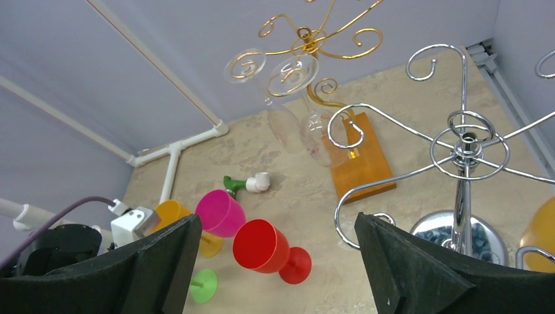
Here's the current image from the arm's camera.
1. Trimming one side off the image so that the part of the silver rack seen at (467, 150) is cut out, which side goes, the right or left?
right
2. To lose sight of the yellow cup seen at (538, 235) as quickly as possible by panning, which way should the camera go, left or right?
left
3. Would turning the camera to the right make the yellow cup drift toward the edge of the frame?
no
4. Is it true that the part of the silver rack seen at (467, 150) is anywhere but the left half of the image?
yes
